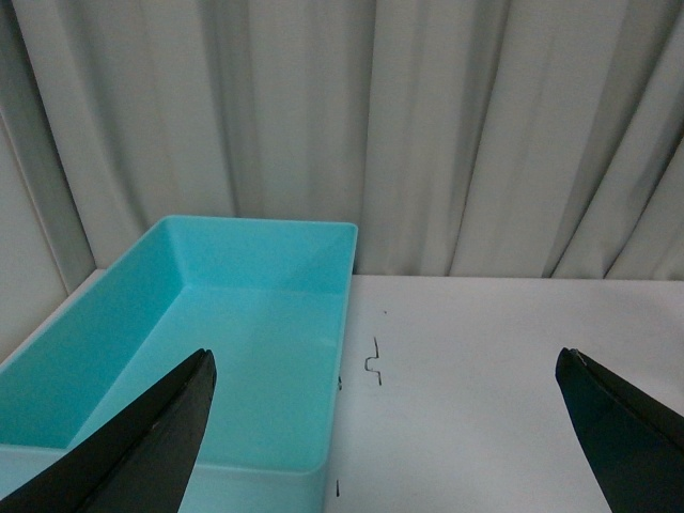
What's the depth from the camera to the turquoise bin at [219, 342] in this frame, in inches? Estimated at 18.6 inches.
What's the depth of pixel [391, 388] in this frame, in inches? Estimated at 16.6 inches.
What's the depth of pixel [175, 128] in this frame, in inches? Estimated at 18.6 inches.
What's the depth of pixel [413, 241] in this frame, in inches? Estimated at 22.1 inches.
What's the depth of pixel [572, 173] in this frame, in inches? Estimated at 19.4 inches.
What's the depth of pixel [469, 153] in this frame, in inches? Estimated at 19.6 inches.
